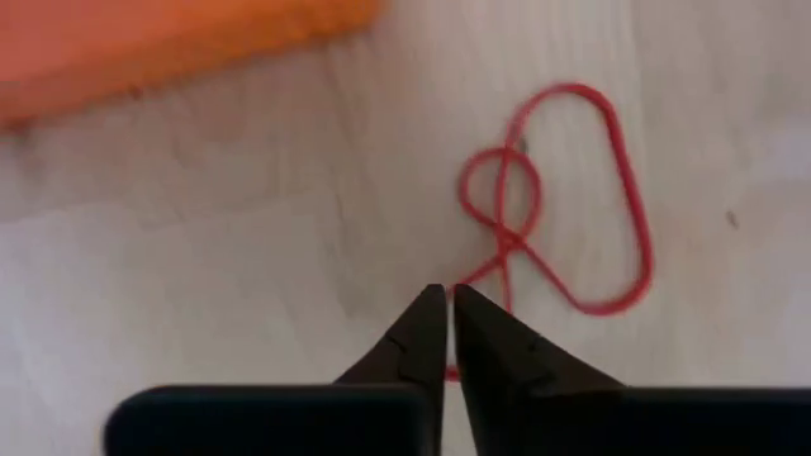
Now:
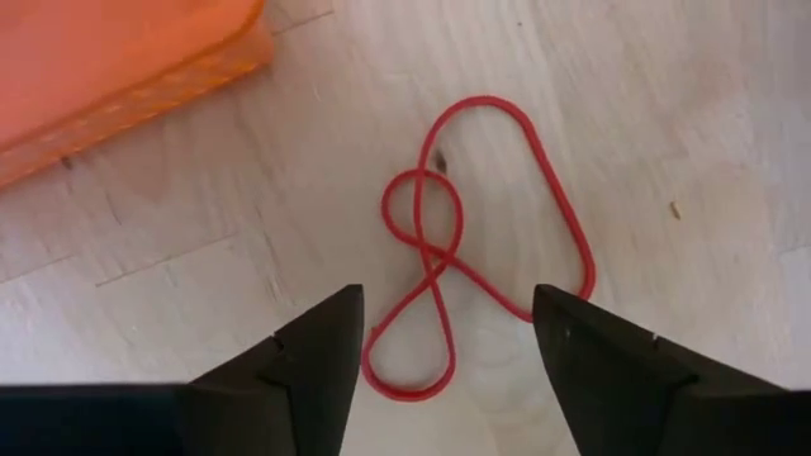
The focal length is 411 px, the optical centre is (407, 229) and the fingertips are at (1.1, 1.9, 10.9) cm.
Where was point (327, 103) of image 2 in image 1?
[421, 70]
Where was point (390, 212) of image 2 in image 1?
[468, 188]
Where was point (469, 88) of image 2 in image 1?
[562, 74]
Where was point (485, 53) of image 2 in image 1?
[582, 44]
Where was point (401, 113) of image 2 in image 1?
[492, 91]
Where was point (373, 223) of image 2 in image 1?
[447, 196]
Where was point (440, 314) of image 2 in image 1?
[505, 295]
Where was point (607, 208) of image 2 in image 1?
[671, 209]
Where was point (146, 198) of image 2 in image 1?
[215, 141]
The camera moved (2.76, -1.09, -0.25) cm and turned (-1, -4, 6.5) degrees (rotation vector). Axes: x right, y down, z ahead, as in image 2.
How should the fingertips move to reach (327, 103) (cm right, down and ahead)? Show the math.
In image 1: (421, 70)
Lens distortion: small
With the camera's turn undone = (421, 70) rotated by (1, 4, -6.5) degrees = (431, 59)
Disparity in x = 431 - 327 = 104 px
Pixels from centre = 431 - 407 = 24 px
Depth = (focal length · move right - pixels from centre · move ahead) / disparity = (411 · 2.76 - 24 · (-0.25)) / 104 = (1134.36 - (-6)) / 104 = 1140.36 / 104 = 11.0 cm
Right of the camera = (x - centre x) · depth / focal length = (327 - 407) · 11.0 / 411 = -2.1 cm
Down from the camera = (y - centre y) · depth / focal length = (103 - 229) · 11.0 / 411 = -3.4 cm
Offset = (right, down, depth) - fingertips = (-2.1, -3.4, 11.0) - (1.1, 1.9, 10.9) = (-3.2, -5.3, 0.1) cm
Between the fingers? no
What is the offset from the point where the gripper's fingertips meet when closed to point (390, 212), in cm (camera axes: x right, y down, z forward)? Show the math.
In image 1: (468, 188)
Lens distortion: small
With the camera's turn undone = (468, 188) rotated by (1, 4, -6.5) degrees = (492, 172)
Disparity in x = 492 - 390 = 102 px
Pixels from centre = 492 - 407 = 85 px
Depth = (focal length · move right - pixels from centre · move ahead) / disparity = (411 · 2.76 - 85 · (-0.25)) / 102 = (1134.36 - (-21.25)) / 102 = 1155.61 / 102 = 11.3 cm
Right of the camera = (x - centre x) · depth / focal length = (390 - 407) · 11.3 / 411 = -0.5 cm
Down from the camera = (y - centre y) · depth / focal length = (212 - 229) · 11.3 / 411 = -0.5 cm
Offset = (right, down, depth) - fingertips = (-0.5, -0.5, 11.3) - (1.1, 1.9, 10.9) = (-1.6, -2.4, 0.4) cm
Between the fingers? no
